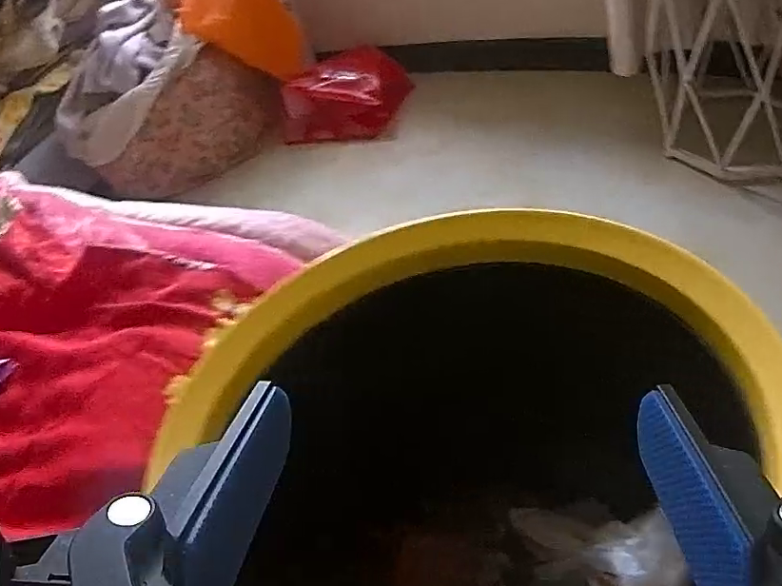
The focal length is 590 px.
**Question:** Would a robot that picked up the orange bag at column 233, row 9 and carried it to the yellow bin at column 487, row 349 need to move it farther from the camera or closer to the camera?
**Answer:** closer

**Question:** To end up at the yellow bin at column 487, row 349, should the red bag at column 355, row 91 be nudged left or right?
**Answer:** right

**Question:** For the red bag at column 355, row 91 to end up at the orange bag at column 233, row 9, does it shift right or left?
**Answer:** left

